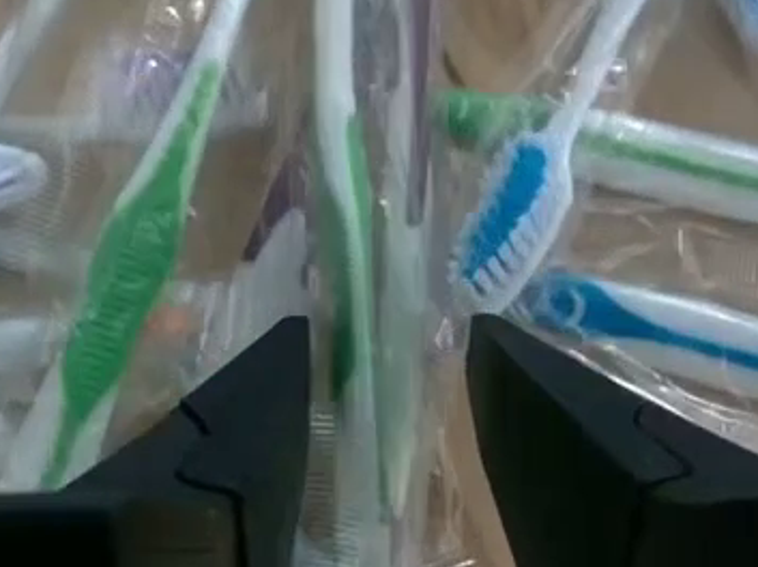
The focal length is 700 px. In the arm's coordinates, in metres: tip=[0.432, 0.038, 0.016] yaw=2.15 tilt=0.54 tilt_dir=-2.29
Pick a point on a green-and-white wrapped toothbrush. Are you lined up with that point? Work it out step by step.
Green-and-white wrapped toothbrush: at (355, 241)
Spot straight below the gripper: (408, 351)
Gap right in the picture ≈ -0.008 m
Gap up in the picture ≈ 0.017 m
Picture right, in the arm's axes = (cos(yaw), sin(yaw)) = (cos(2.15), sin(2.15)) = (-0.547, 0.837)
Picture up, in the arm's axes = (-sin(yaw), cos(yaw)) = (-0.837, -0.547)
Move = gap right · picture right + gap up · picture up = -0.008 · (-0.547, 0.837) + 0.017 · (-0.837, -0.547) = (-0.010, -0.016) m
Goal = tip + move = (0.432, 0.038) + (-0.010, -0.016) = (0.422, 0.022) m
Distance to move = √((-0.010)² + (-0.016)²) = 0.019 m
Lined up (within 0.02 m)? 0.019 < 0.02, so yes
